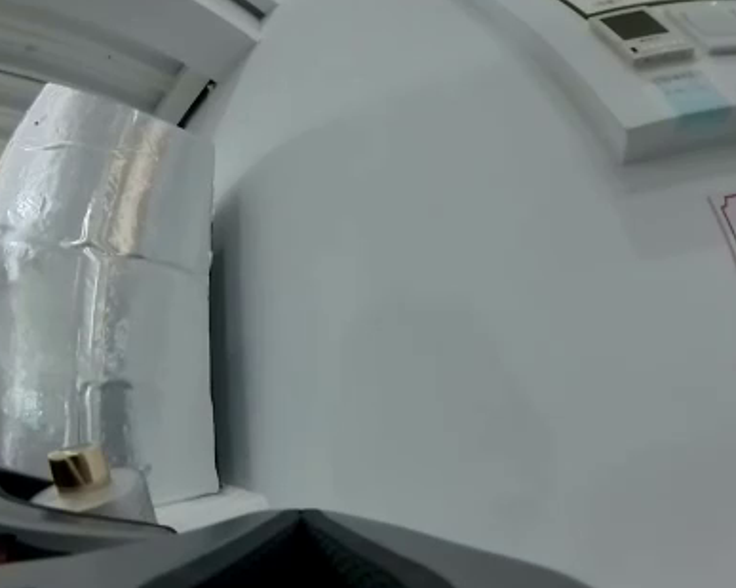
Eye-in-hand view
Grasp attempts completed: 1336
**Okay, how far behind the spot at pixel column 426, row 162 does the spot at pixel column 352, row 158 sit?**
About 7.1 cm

**Identify the one closer to the camera: the spot at pixel column 394, row 225 or the gold cap at pixel column 77, row 472.**
The gold cap at pixel column 77, row 472

**How far does the spot at pixel column 542, row 451 lie from the point of view of this shot?**
About 22.4 cm

**How far are the spot at pixel column 246, row 313 and the gold cap at pixel column 77, row 472 from each other?**
About 42.4 cm

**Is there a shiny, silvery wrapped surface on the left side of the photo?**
Yes, there is a shiny silvery surface on the left.

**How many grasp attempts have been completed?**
1336 grasp attempts

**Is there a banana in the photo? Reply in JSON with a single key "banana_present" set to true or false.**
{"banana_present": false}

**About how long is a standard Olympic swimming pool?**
50 metres

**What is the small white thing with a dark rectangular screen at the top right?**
A small white device

